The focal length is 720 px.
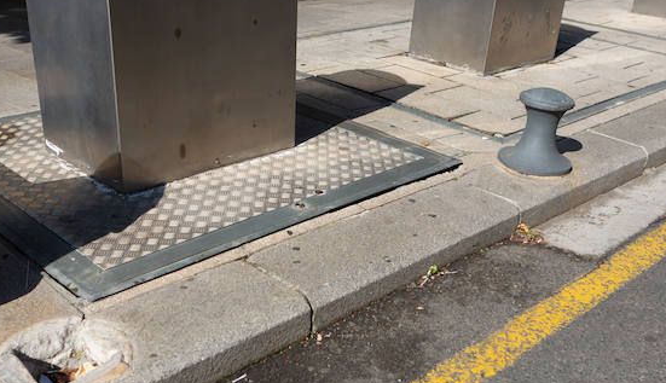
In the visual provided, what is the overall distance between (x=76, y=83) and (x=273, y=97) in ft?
3.39

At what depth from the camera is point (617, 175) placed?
4343 millimetres

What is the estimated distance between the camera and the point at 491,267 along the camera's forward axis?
3424mm

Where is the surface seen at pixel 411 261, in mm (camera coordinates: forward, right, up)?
(3174, 344, -306)

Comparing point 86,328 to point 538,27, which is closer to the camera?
point 86,328

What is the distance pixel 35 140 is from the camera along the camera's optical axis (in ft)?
13.5

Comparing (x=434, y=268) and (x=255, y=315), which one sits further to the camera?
(x=434, y=268)

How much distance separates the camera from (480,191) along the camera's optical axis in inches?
152

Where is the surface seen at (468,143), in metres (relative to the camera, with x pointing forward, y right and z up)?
(4.58, 0.86, 0.31)

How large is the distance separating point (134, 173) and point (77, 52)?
25.0 inches

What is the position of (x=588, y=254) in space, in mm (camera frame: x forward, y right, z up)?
(3600, 1269, -312)

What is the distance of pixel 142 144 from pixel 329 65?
2975 millimetres

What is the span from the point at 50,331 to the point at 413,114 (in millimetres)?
3151

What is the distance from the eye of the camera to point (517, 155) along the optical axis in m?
4.16

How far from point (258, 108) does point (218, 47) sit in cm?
44

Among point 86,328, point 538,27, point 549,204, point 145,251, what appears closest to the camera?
point 86,328

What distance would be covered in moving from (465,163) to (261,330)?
6.63 ft

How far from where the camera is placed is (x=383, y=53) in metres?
6.74

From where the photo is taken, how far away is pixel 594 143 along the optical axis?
464cm

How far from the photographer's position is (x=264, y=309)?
274 cm

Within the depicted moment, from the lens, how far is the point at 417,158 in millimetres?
4177

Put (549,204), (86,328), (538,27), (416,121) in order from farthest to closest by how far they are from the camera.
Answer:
(538,27) → (416,121) → (549,204) → (86,328)
